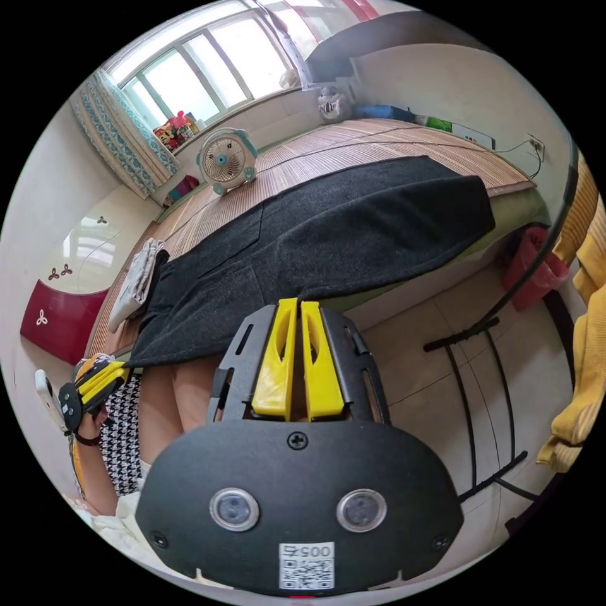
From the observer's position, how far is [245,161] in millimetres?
625

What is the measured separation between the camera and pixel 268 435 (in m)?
0.046

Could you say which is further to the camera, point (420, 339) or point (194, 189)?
point (194, 189)

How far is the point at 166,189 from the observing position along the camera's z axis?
4.203ft

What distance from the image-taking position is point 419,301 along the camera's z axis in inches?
26.38

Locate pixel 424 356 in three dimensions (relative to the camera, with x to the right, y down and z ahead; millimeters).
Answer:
(470, 195, 587)

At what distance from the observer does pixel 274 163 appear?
75.3cm

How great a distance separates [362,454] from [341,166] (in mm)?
664

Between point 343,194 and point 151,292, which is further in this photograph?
point 151,292

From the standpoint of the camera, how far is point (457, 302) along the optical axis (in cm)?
62.3

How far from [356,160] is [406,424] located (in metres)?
0.930

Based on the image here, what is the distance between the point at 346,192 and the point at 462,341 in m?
0.714

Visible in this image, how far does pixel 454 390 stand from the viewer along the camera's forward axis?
0.480 metres

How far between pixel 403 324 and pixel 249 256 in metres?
0.644

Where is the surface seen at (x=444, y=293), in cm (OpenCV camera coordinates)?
(64.1, -6.0, 66.3)

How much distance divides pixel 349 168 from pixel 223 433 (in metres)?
0.614

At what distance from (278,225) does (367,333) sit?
554 mm

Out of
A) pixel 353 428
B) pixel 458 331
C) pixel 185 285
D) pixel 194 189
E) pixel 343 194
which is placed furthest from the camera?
pixel 194 189

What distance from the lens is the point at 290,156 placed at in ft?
2.421

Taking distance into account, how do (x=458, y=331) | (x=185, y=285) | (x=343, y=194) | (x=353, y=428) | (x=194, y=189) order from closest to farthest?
(x=353, y=428), (x=343, y=194), (x=185, y=285), (x=458, y=331), (x=194, y=189)

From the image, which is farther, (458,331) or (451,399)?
(458,331)

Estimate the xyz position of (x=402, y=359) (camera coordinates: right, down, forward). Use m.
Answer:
(0.384, 0.206, 0.618)

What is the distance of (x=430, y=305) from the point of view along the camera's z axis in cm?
66.7
